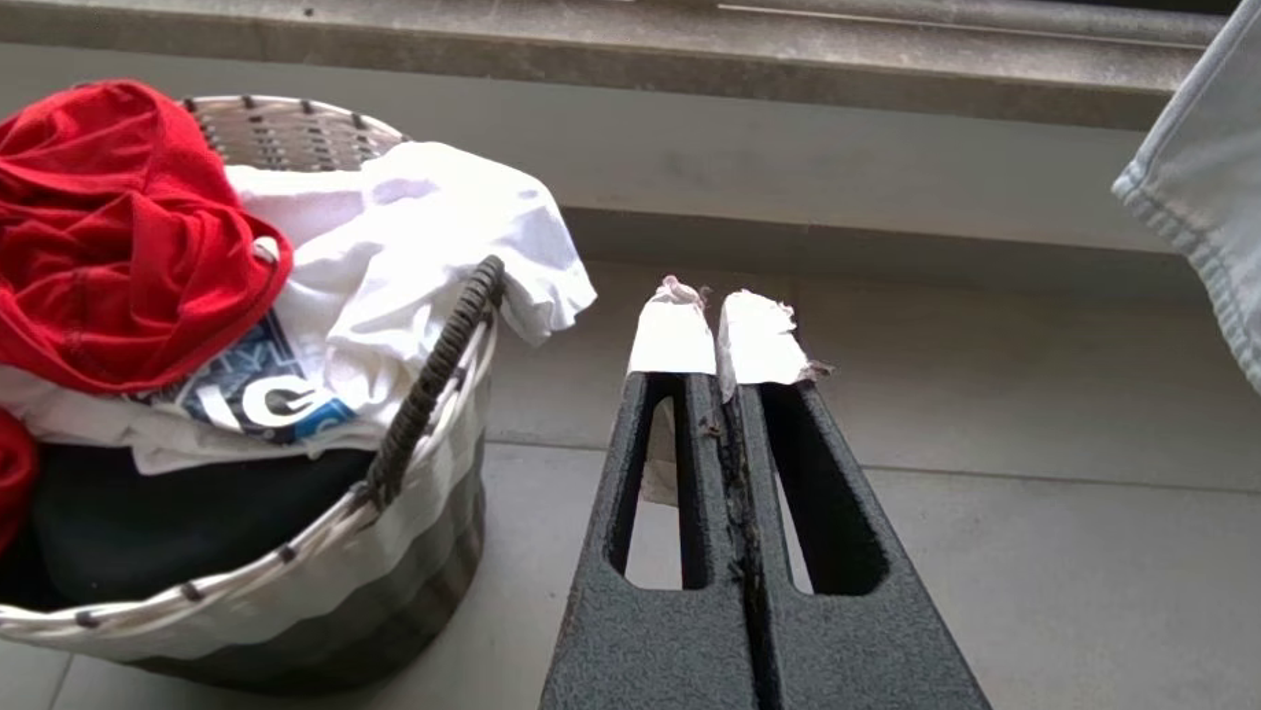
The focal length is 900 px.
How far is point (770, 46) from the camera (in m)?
0.774
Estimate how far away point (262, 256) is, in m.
0.483
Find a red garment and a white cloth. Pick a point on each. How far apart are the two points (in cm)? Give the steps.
Red garment: at (50, 241), depth ≈ 48.9 cm
White cloth: at (391, 227), depth ≈ 51.5 cm
Gap in the image plane ≈ 18.1 cm
Depth gap = 51.5 − 48.9 = 2.6 cm
Distance = √(gap in the image plane² + depth gap²) = √(18.1² + 2.6²) = 18.3 cm
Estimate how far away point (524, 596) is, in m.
0.765
